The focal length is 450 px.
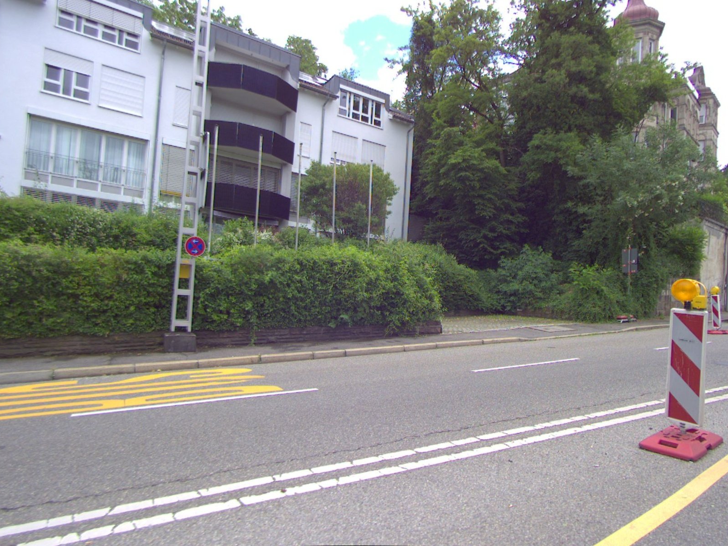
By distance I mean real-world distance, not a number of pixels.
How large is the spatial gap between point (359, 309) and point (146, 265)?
5.38 m

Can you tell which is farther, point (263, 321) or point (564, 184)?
point (564, 184)

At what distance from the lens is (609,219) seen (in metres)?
20.7

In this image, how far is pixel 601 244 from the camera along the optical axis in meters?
23.2

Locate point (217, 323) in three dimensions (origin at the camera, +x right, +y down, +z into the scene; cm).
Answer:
(-342, 112, 1040)

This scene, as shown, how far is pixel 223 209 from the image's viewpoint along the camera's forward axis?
21673mm

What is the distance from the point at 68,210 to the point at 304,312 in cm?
857

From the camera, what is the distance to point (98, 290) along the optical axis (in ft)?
30.4

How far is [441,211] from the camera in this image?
2722 cm

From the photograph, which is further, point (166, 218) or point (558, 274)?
point (558, 274)

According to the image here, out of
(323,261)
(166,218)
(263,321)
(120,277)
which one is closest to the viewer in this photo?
(120,277)

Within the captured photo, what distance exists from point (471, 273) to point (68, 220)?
16.0 meters

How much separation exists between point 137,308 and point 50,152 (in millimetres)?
13735

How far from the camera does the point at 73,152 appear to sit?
19332 mm

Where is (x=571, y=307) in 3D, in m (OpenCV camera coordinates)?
(8.51, 1.38, 18.42)

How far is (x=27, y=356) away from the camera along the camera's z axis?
27.1 ft

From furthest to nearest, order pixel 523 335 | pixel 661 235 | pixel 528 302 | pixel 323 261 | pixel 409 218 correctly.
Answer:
pixel 409 218
pixel 661 235
pixel 528 302
pixel 523 335
pixel 323 261

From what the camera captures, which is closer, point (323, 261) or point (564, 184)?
point (323, 261)

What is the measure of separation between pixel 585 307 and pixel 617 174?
6.18 m

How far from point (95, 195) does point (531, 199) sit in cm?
2264

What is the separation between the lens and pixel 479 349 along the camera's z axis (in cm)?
1052

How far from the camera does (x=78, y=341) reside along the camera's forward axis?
9085 millimetres

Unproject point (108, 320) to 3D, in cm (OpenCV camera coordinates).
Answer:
(-536, 96, 938)
